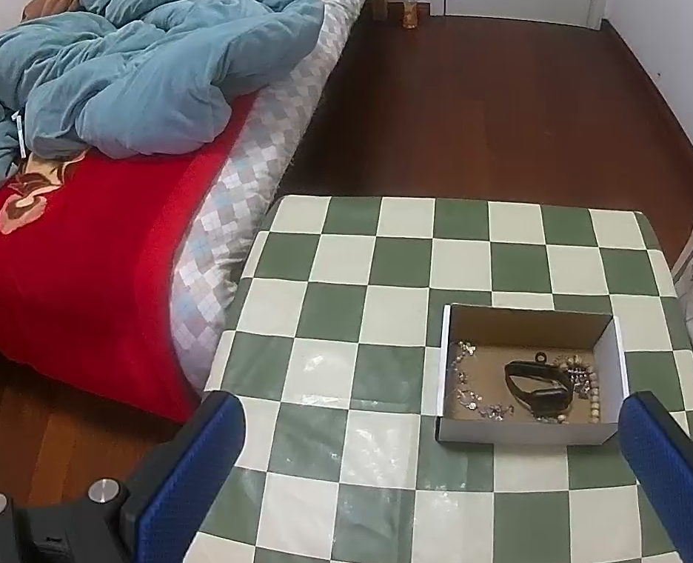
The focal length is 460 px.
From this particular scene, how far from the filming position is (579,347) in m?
0.455

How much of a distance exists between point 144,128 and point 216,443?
66.1cm

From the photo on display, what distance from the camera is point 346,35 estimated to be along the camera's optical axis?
115.3 cm

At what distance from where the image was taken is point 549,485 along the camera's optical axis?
1.249 ft

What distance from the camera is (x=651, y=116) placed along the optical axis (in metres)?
1.410

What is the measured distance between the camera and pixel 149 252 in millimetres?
568

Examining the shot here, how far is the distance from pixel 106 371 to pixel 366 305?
18.48 inches

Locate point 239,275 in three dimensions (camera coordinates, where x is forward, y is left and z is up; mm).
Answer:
(631, 152, 7)

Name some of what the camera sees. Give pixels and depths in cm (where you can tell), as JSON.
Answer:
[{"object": "red blanket", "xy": [34, 247]}, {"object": "blue duvet", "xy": [130, 62], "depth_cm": 70.7}, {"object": "green-and-white checkered table", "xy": [352, 499], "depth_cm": 40.7}, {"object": "black wristband", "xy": [537, 388], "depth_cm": 44.2}, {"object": "small open cardboard box", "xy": [530, 429], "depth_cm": 37.1}]

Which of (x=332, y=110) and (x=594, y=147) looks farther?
(x=332, y=110)

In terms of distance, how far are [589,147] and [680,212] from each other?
1.278ft

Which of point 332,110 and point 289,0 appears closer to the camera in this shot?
point 289,0

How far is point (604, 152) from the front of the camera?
4.290 feet

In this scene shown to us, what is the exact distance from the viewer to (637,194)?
1.180 meters

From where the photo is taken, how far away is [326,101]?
5.372 ft

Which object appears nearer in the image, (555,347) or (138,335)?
(555,347)

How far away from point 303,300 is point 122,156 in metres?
0.440

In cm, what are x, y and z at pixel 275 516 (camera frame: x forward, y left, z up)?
(40.5, 7.8, -23.1)
